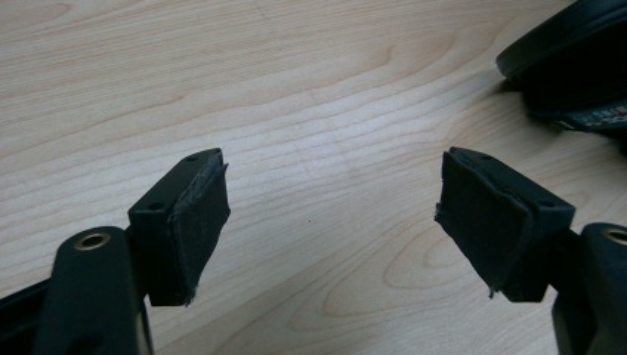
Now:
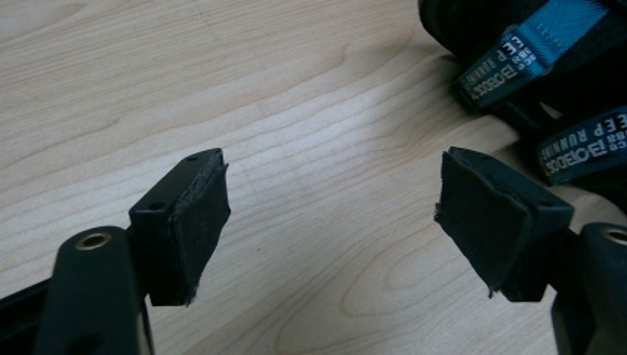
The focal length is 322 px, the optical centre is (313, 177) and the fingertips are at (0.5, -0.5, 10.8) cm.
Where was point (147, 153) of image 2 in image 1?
[208, 127]
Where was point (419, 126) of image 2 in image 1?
[458, 124]
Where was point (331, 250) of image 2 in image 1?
[376, 227]
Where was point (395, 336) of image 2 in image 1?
[431, 309]
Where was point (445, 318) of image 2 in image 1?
[479, 297]
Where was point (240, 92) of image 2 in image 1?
[294, 80]
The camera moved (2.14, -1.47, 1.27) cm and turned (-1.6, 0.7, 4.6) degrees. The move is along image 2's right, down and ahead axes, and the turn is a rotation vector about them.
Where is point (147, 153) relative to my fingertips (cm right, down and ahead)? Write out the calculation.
Same point in image 1: (208, 127)
Lens distortion: small
Corrected for the turn = (208, 127) rotated by (1.6, -0.7, -4.6) degrees = (199, 126)
Parallax in x = 199 - 147 = 52 px
Pixels from centre = 199 - 313 = -114 px
Depth = (focal length * move right - pixels from centre * move ahead) / parallax = (322 * 2.14 - (-114) * 1.27) / 52 = (689.08 - (-144.78)) / 52 = 833.86 / 52 = 16.0 cm
Right of the camera = (x - centre x) * depth / focal length = (147 - 313) * 16.0 / 322 = -8.2 cm
Down from the camera = (y - centre y) * depth / focal length = (153 - 177) * 16.0 / 322 = -1.2 cm
From the fingertips = (right, down, depth) - fingertips = (-8.2, -1.2, 16.0) - (0.5, -0.5, 10.8) = (-8.7, -0.7, 5.2) cm
Would closing now pinch that exact spot? no
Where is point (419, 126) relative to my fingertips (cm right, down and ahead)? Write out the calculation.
Same point in image 1: (458, 124)
Lens distortion: small
Corrected for the turn = (458, 124) rotated by (1.6, -0.7, -4.6) degrees = (449, 104)
Parallax in x = 449 - 419 = 30 px
Pixels from centre = 449 - 313 = 136 px
Depth = (focal length * move right - pixels from centre * move ahead) / parallax = (322 * 2.14 - 136 * 1.27) / 30 = (689.08 - 172.72) / 30 = 516.36 / 30 = 17.2 cm
Right of the camera = (x - centre x) * depth / focal length = (419 - 313) * 17.2 / 322 = 5.7 cm
Down from the camera = (y - centre y) * depth / focal length = (126 - 177) * 17.2 / 322 = -2.7 cm
From the fingertips = (right, down, depth) - fingertips = (5.7, -2.7, 17.2) - (0.5, -0.5, 10.8) = (5.2, -2.2, 6.4) cm
Would closing now pinch that exact spot? no
